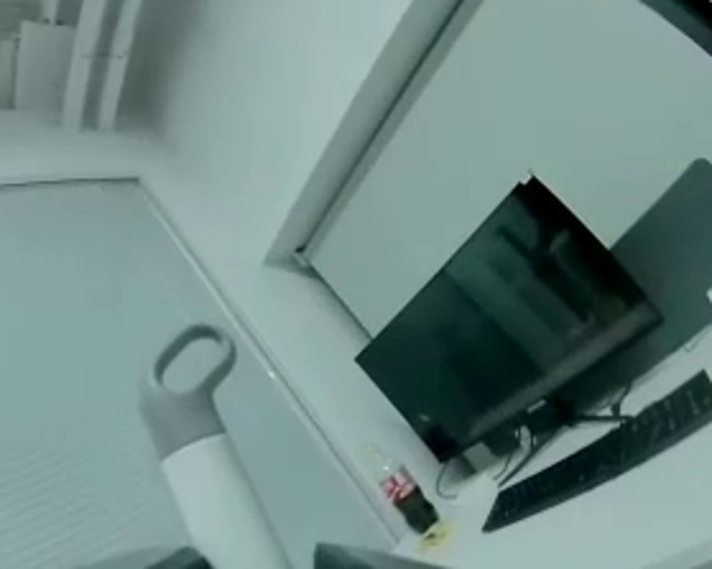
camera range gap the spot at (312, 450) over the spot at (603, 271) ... 29.3 cm
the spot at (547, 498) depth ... 54.5 cm
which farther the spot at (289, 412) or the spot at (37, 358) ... the spot at (289, 412)
